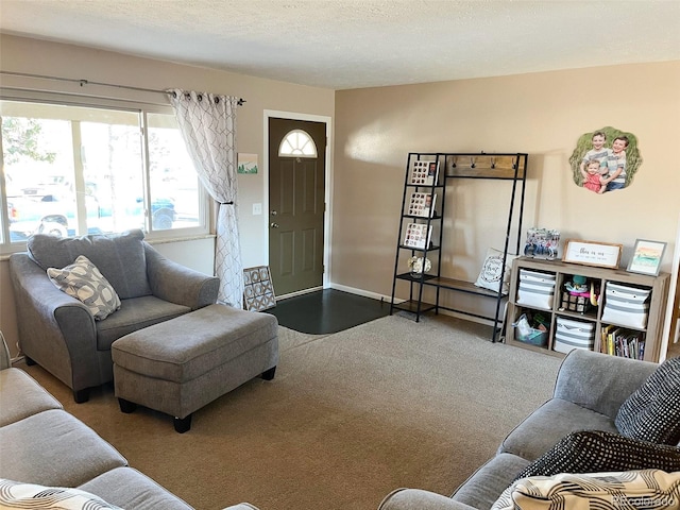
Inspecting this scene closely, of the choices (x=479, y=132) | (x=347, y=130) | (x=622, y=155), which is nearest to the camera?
(x=622, y=155)

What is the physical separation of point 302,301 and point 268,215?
1.01 meters

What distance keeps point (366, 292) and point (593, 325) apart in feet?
8.19

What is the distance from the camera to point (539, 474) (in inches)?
48.9

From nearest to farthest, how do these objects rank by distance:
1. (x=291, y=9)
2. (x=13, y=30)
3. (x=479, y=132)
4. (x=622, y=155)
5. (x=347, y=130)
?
1. (x=291, y=9)
2. (x=13, y=30)
3. (x=622, y=155)
4. (x=479, y=132)
5. (x=347, y=130)

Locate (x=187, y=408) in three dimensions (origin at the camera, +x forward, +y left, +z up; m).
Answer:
(2.79, 0.85, -0.85)

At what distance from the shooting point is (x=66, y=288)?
128 inches

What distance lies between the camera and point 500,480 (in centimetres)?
169

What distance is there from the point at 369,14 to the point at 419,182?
2.33 meters

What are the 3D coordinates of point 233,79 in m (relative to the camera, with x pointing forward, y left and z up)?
(4.72, 1.00, 1.65)

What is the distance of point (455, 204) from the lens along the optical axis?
4.90m

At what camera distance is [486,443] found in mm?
2766

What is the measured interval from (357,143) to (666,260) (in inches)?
125

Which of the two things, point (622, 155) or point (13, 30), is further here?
point (622, 155)

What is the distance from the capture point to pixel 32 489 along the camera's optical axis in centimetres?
105

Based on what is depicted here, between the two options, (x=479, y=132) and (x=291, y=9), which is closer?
(x=291, y=9)

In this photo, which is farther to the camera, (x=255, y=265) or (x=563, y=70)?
(x=255, y=265)

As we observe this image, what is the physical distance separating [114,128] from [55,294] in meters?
1.61

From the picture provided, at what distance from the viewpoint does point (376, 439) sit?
110 inches

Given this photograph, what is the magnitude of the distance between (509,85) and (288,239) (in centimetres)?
270

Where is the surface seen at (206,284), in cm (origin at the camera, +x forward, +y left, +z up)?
(370, 98, -22)

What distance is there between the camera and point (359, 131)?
557 centimetres

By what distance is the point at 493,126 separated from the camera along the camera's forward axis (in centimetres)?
457
